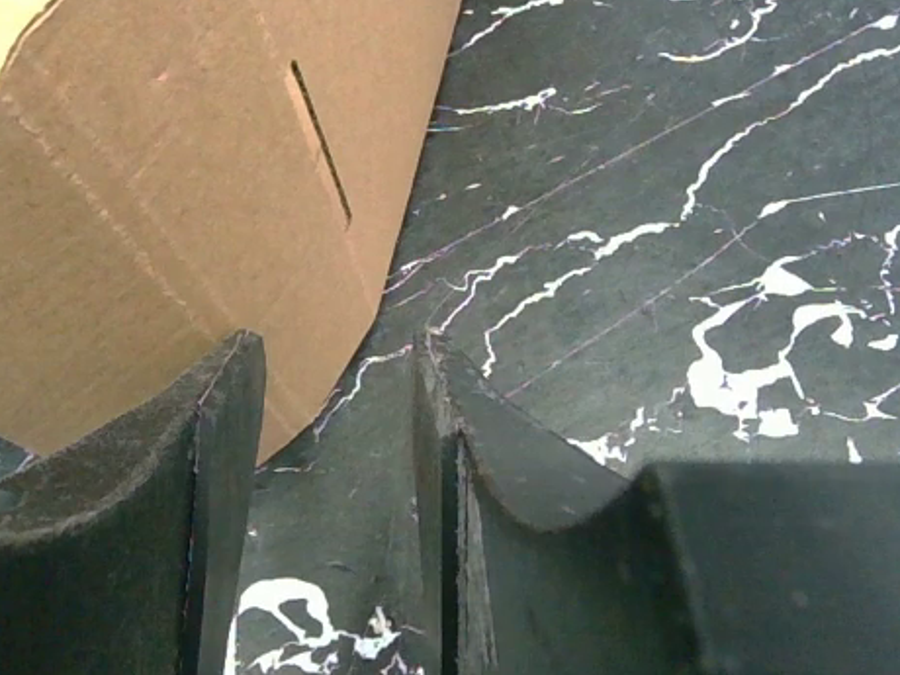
lateral gap to the cardboard located at (145, 202) (millimetres)	left 26
